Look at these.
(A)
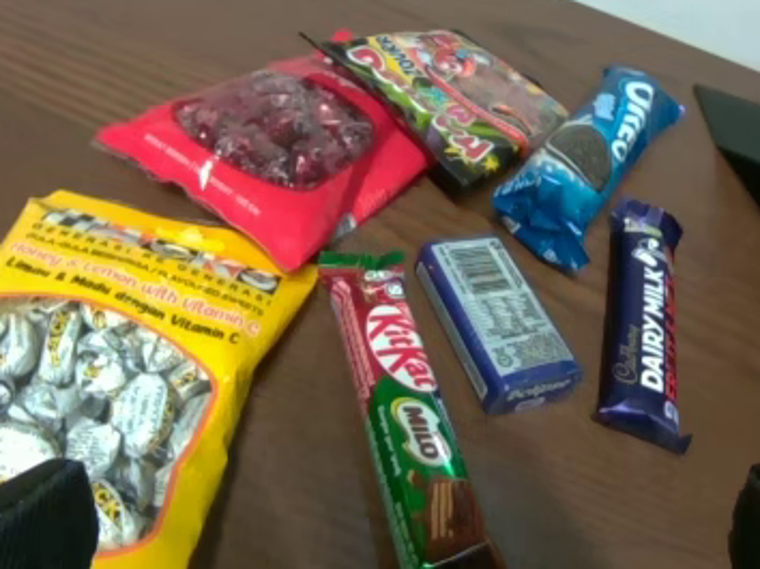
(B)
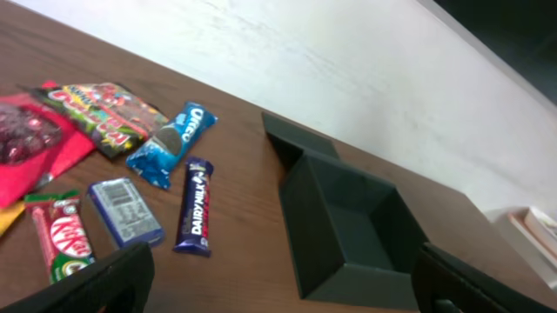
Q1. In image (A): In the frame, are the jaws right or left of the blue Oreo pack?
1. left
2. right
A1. 1

